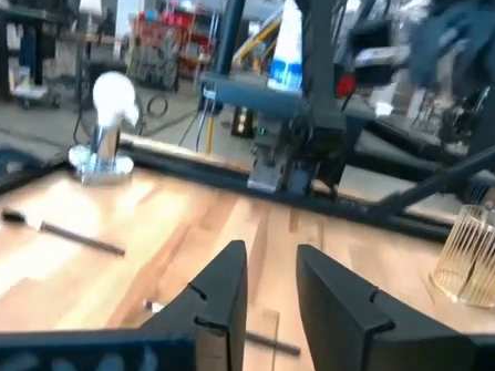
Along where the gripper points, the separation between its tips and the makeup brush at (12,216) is 27.0cm.
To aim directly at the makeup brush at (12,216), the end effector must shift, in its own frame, down.
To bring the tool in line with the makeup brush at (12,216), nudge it left.
